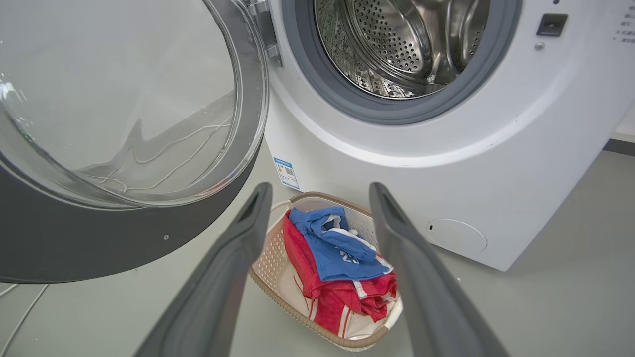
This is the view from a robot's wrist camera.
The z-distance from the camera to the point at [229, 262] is 74 mm.
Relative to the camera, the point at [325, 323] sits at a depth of 472 mm.
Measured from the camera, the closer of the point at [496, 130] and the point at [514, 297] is the point at [496, 130].
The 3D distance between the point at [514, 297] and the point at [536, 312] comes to 43 mm.
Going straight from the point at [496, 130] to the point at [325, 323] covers 444 mm.
